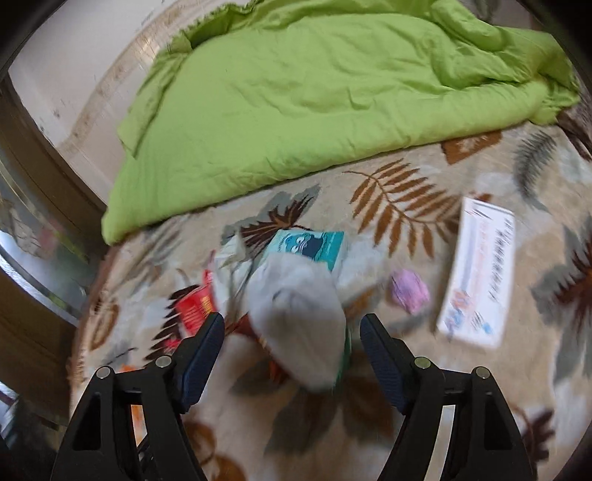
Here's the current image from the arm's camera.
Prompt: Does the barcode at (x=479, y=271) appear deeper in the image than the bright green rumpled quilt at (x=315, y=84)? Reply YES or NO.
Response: NO

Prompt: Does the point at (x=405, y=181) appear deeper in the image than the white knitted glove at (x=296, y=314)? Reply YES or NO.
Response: YES

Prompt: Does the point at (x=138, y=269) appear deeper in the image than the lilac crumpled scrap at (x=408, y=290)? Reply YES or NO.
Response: YES

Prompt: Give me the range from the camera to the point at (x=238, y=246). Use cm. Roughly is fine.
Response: 23 centimeters

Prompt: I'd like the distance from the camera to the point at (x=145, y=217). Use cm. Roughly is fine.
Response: 43 centimeters

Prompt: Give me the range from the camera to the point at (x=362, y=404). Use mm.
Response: 129 millimeters

